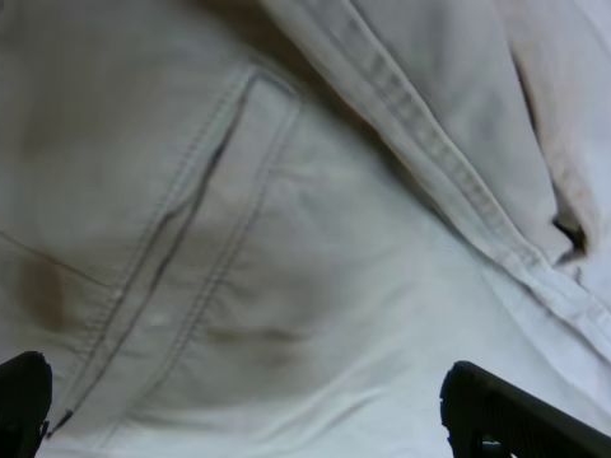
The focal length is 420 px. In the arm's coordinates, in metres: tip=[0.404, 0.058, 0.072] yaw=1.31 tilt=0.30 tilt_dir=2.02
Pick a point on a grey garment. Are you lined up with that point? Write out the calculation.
Grey garment: pixel (130, 209)
Where the gripper would land: (203, 264)
Gap right in the picture ~ -0.027 m
Gap up in the picture ~ 0.025 m
Picture right, in the arm's axes = (cos(yaw), sin(yaw)) = (cos(1.31), sin(1.31)) = (0.258, 0.966)
Picture up, in the arm's axes = (-sin(yaw), cos(yaw)) = (-0.966, 0.258)
Move = gap right * picture right + gap up * picture up = -0.027 * (0.258, 0.966) + 0.025 * (-0.966, 0.258) = (-0.031, -0.020) m
New position = tip + move = (0.404, 0.058) + (-0.031, -0.020) = (0.373, 0.038) m
Distance to move = sqrt((-0.031)**2 + (-0.020)**2) = 0.037 m
Lined up (within 0.02 m)? 0.037 >= 0.02, so no
